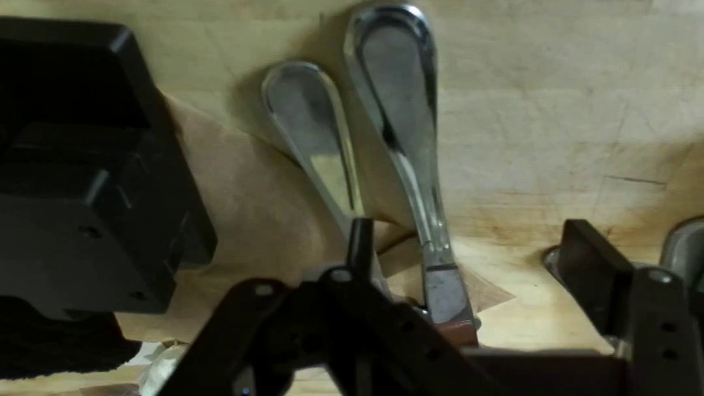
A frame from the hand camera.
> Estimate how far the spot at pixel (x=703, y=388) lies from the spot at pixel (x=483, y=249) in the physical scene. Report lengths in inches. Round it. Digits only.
5
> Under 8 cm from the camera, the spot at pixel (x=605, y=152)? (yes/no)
no
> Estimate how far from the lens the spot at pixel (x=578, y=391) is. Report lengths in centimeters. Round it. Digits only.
8
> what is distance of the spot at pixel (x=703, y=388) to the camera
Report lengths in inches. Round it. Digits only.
3
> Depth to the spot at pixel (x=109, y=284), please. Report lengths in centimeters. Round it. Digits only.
15
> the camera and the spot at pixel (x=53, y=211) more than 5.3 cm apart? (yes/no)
yes
